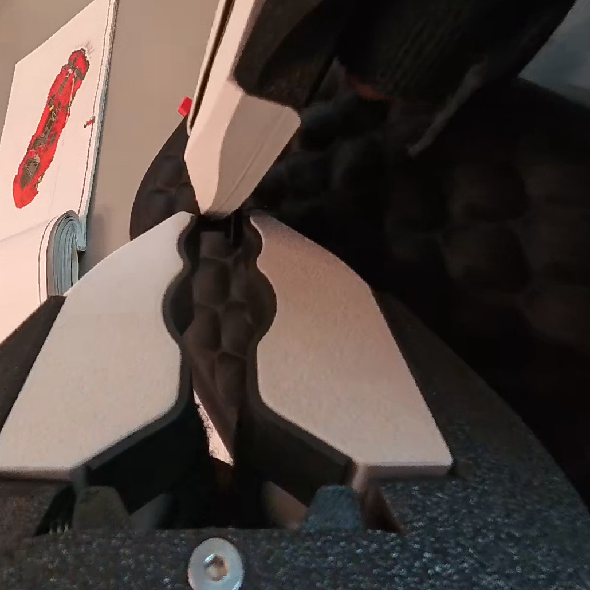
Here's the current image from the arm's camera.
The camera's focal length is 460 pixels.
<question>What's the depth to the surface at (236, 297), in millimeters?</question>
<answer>144</answer>
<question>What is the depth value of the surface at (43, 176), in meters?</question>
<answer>0.262</answer>
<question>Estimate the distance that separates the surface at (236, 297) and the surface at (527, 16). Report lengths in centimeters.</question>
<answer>9.8</answer>
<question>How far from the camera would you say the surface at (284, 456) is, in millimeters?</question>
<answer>74</answer>
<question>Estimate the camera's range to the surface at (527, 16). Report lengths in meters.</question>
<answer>0.076</answer>
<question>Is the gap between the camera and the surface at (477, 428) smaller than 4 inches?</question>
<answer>yes</answer>
